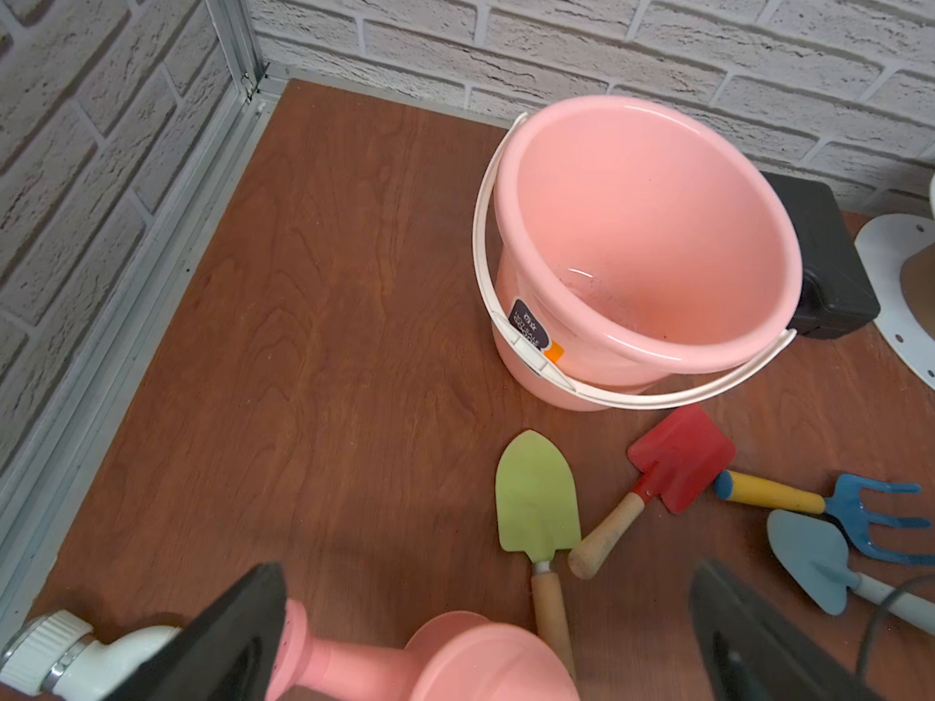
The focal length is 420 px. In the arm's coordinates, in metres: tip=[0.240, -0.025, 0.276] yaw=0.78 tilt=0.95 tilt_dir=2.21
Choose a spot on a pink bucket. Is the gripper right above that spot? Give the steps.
Pink bucket: at (647, 284)
Spot straight below the gripper: (422, 566)
Error right in the image: about 0.205 m
Error up in the image: about 0.234 m
Image right, in the arm's axes = (cos(yaw), sin(yaw)) = (cos(0.78), sin(0.78)) = (0.711, 0.703)
Image up, in the arm's axes = (-sin(yaw), cos(yaw)) = (-0.703, 0.711)
Move = error right * image right + error up * image up = 0.205 * (0.711, 0.703) + 0.234 * (-0.703, 0.711) = (-0.019, 0.310) m
New position = tip + move = (0.240, -0.025) + (-0.019, 0.310) = (0.221, 0.285) m
Length of the move = sqrt((-0.019)^2 + 0.310^2) = 0.311 m
Lined up (within 0.02 m)? 0.311 >= 0.02, so no
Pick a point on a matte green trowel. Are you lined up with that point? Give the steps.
Matte green trowel: at (534, 481)
Spot straight below the gripper: (422, 566)
Error right in the image: about 0.095 m
Error up in the image: about 0.062 m
Image right, in the arm's axes = (cos(yaw), sin(yaw)) = (cos(0.78), sin(0.78)) = (0.711, 0.703)
Image up, in the arm's axes = (-sin(yaw), cos(yaw)) = (-0.703, 0.711)
Move = error right * image right + error up * image up = 0.095 * (0.711, 0.703) + 0.062 * (-0.703, 0.711) = (0.024, 0.111) m
New position = tip + move = (0.240, -0.025) + (0.024, 0.111) = (0.264, 0.086) m
Length of the move = sqrt(0.024^2 + 0.111^2) = 0.114 m
Lined up (within 0.02 m)? 0.114 >= 0.02, so no
